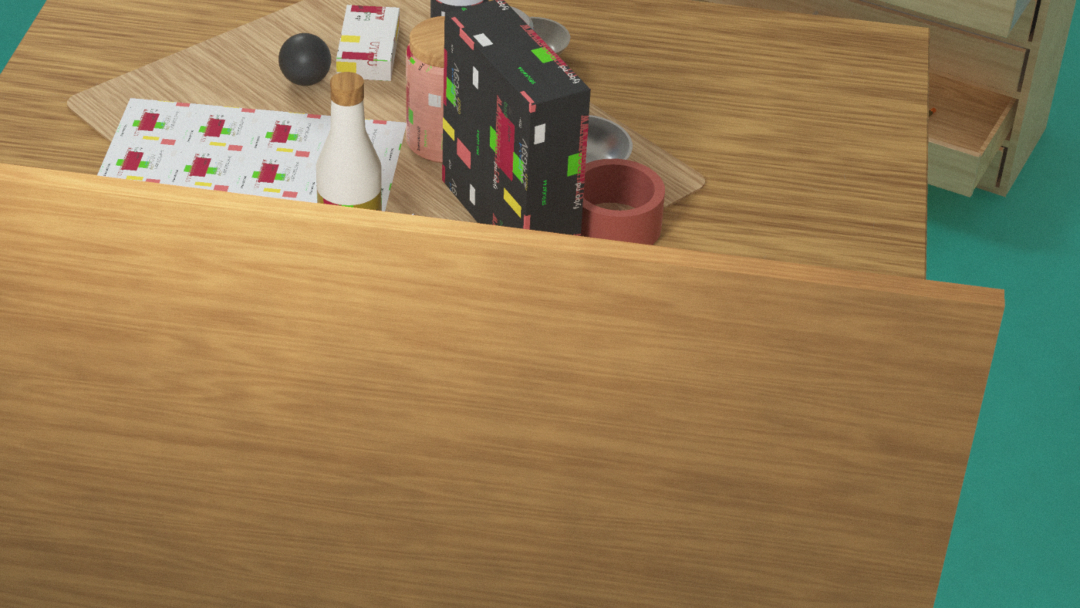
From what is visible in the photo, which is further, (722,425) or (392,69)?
(392,69)

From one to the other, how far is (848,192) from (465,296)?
0.693 metres

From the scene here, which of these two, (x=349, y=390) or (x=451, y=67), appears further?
(x=451, y=67)

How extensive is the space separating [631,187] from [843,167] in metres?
0.244

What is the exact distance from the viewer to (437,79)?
2124 mm

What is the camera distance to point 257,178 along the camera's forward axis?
85.13 inches

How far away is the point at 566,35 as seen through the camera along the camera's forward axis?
92.50 inches

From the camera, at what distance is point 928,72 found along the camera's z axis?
7.790ft

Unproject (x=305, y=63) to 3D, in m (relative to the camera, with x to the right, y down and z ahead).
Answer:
(-0.249, -0.255, 2.256)

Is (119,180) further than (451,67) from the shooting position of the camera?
No

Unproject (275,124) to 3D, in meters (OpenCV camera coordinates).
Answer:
(-0.278, -0.189, 2.236)

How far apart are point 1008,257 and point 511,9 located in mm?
1761

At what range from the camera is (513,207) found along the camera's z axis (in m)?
2.030

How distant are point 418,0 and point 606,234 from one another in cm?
50.2

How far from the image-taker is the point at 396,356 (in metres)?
1.670

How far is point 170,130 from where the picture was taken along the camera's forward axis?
2.220 metres

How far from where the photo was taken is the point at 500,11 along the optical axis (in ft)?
6.719
